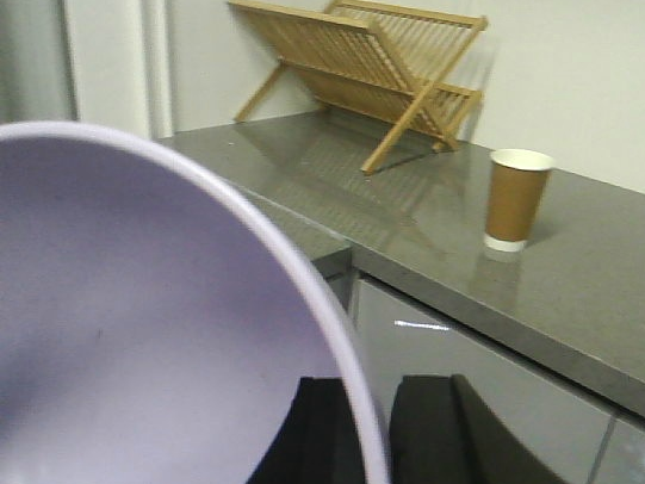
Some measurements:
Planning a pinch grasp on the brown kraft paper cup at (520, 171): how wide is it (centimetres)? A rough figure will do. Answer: About 7 cm.
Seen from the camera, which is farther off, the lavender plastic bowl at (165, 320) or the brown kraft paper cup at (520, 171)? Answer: The brown kraft paper cup.
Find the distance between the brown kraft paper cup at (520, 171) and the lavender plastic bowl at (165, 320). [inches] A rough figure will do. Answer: About 27 in.
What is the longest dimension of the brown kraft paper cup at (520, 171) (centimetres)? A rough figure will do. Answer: About 15 cm.
